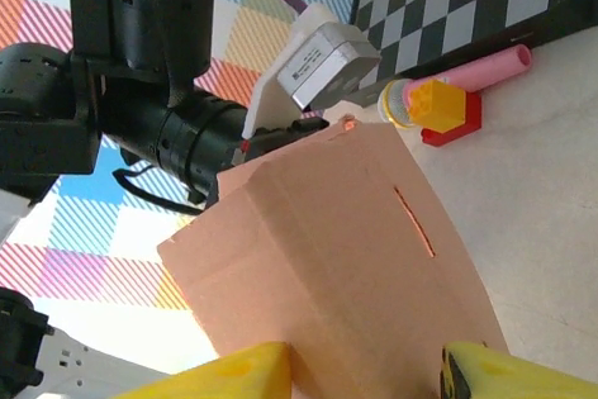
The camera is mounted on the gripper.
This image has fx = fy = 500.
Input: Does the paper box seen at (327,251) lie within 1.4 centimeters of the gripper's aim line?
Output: No
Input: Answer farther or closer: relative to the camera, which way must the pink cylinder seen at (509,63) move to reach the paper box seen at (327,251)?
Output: closer
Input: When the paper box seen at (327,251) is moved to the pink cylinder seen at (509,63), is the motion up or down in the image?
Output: up
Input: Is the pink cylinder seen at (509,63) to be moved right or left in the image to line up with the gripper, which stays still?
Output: left
